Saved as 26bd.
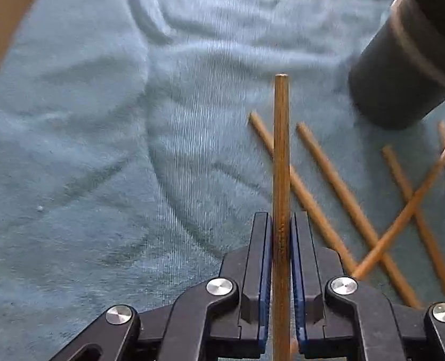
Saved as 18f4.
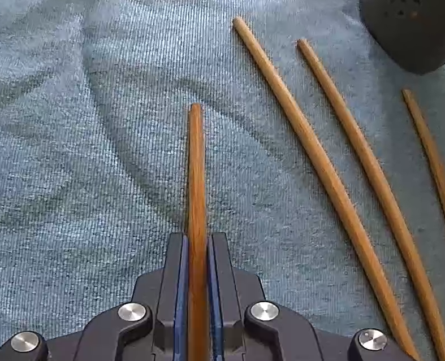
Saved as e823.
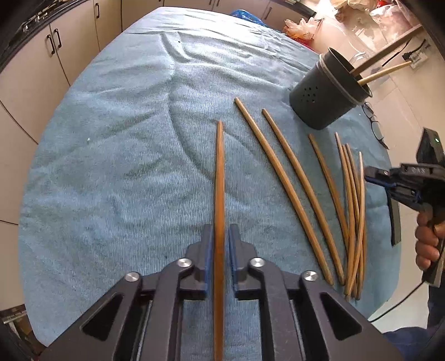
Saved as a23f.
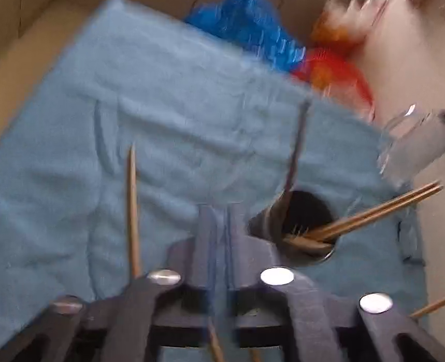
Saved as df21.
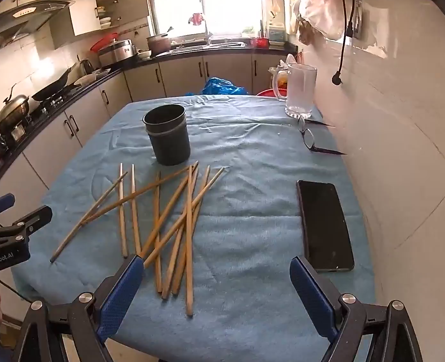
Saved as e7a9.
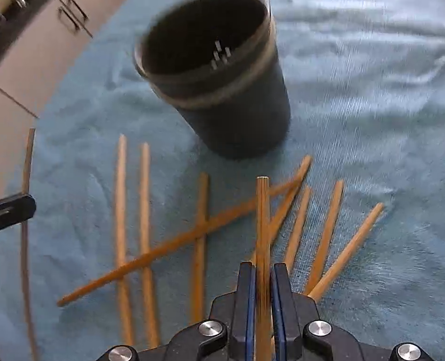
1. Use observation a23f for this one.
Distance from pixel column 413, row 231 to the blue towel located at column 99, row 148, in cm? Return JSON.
{"result_cm": 55.9}
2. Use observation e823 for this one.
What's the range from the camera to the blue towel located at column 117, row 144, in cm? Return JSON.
{"result_cm": 12.7}
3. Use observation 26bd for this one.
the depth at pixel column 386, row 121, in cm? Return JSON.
{"result_cm": 23.0}
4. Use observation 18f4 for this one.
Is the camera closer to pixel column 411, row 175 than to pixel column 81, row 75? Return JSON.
{"result": false}
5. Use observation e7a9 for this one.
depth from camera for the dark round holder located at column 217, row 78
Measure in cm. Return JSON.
{"result_cm": 13.7}
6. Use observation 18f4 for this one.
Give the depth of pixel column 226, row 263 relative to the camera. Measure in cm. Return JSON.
{"result_cm": 10.6}
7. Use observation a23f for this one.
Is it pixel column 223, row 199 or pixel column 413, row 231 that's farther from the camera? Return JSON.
{"result": "pixel column 413, row 231"}
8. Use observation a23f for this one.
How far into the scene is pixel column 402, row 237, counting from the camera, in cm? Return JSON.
{"result_cm": 50.5}
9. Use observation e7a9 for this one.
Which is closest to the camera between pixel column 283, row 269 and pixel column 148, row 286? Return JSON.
{"result": "pixel column 283, row 269"}
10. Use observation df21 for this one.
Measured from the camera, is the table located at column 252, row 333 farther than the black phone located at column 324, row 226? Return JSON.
{"result": false}
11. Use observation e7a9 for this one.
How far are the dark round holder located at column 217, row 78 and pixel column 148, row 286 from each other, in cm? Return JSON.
{"result_cm": 15.1}
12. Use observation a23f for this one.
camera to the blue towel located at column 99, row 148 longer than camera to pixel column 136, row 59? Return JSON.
{"result": false}
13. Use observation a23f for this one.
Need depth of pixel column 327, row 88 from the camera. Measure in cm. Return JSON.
{"result_cm": 94.8}
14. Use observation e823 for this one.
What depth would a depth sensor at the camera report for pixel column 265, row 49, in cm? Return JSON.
{"result_cm": 25.4}
